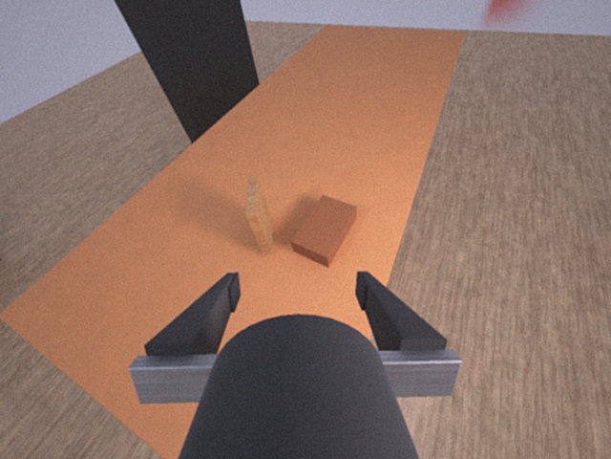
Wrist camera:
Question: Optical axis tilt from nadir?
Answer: 36°.

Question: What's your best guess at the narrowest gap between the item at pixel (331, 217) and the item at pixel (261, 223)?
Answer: 1.9 inches.

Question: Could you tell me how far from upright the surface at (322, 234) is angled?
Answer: 90°.

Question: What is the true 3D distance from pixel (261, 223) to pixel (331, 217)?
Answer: 6.4 inches.

